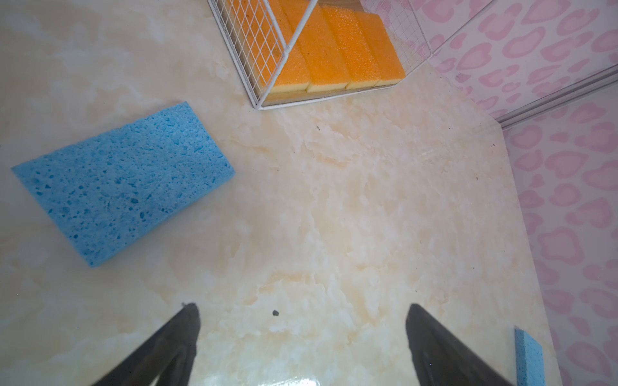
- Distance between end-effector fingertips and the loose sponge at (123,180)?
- About 16.2 centimeters from the loose sponge at (123,180).
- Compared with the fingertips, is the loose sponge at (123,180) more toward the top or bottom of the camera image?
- The loose sponge at (123,180) is nearer the top of the camera image than the fingertips.
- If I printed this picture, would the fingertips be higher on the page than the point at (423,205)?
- No.
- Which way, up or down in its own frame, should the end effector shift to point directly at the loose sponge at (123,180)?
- Shift up.
